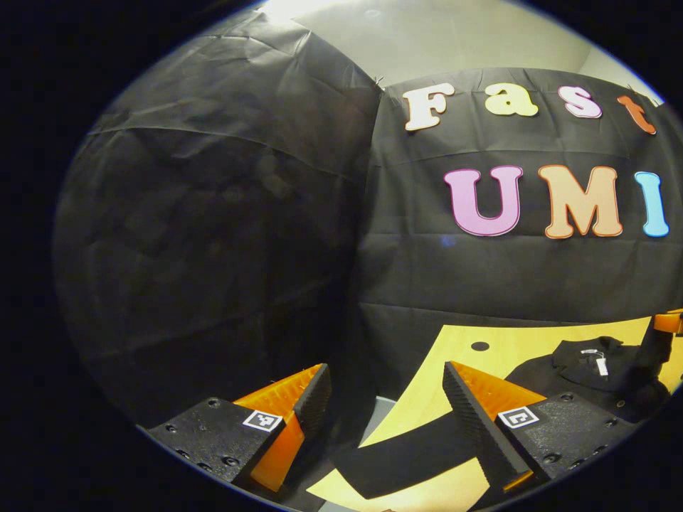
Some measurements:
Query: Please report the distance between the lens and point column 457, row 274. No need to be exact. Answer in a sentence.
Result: Relative to the camera, point column 457, row 274 sits at a depth of 76 cm.
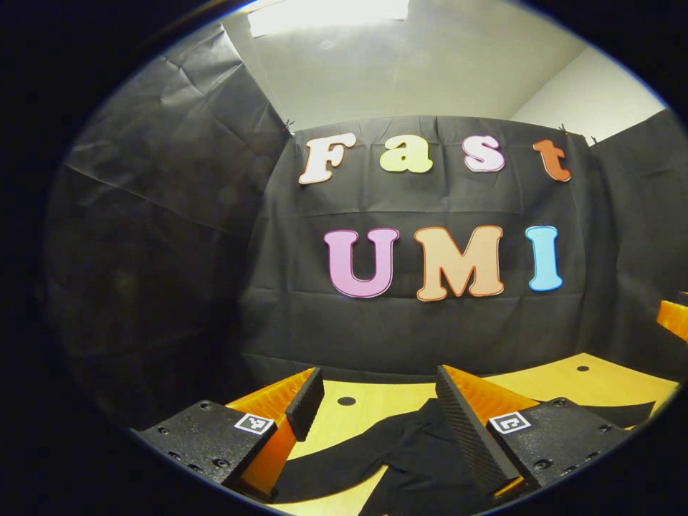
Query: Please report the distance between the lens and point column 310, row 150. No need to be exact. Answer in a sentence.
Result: Relative to the camera, point column 310, row 150 sits at a depth of 106 cm.
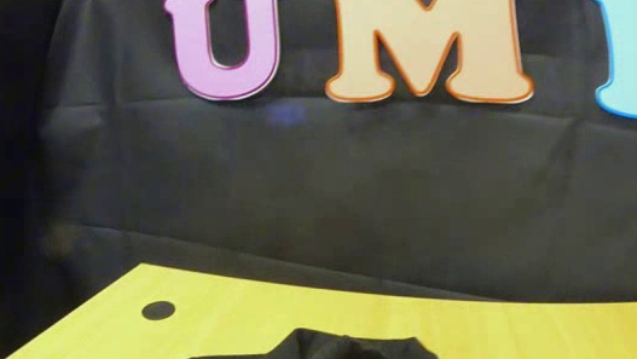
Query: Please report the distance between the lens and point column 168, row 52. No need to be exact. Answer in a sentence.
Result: Relative to the camera, point column 168, row 52 sits at a depth of 80 cm.
